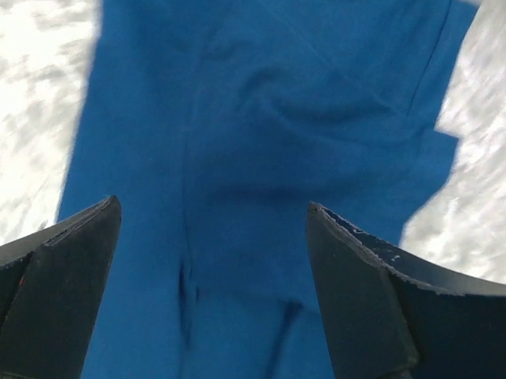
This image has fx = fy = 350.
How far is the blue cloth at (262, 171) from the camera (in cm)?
25.1
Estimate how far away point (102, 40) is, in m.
0.237
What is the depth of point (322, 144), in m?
0.249
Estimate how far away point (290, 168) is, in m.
0.246
